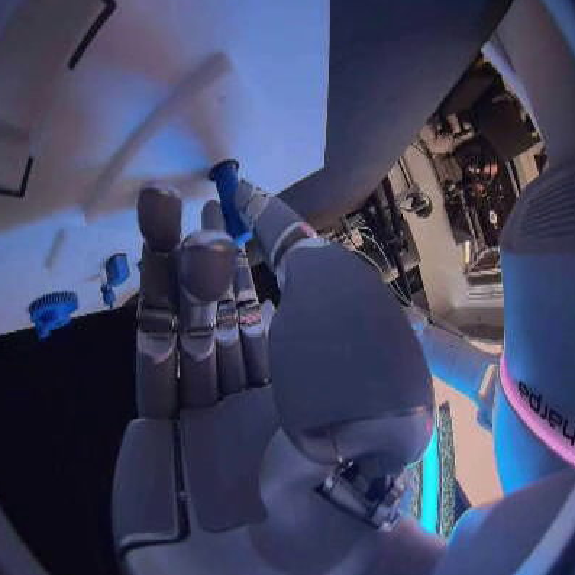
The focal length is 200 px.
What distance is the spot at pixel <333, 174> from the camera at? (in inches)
10.2
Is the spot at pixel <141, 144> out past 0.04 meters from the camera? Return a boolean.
True
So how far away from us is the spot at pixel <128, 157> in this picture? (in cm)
6.9
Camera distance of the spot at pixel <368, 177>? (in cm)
35.2
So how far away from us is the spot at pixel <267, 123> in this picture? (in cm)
11.1
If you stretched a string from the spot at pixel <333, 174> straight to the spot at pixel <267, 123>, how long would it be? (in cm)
17.5
